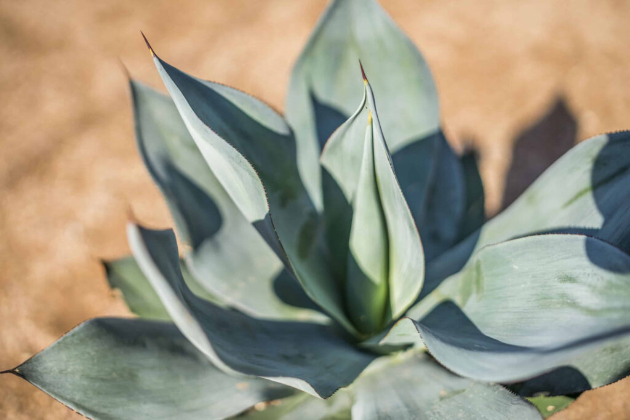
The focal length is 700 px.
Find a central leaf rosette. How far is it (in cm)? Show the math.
Pixel: (369, 223)
Opposite edges: (362, 66), (382, 326)
Span in pixels = sqrt((382 - 362)^2 + (326 - 66)^2) = 261 px
Actual span: about 20.5 cm
Depth = focal length * actual span / span in pixels = 700 * 20.5 / 261 = 55.0 cm
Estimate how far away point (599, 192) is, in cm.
53.6
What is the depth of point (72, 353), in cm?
51.9
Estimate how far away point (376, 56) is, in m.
0.64
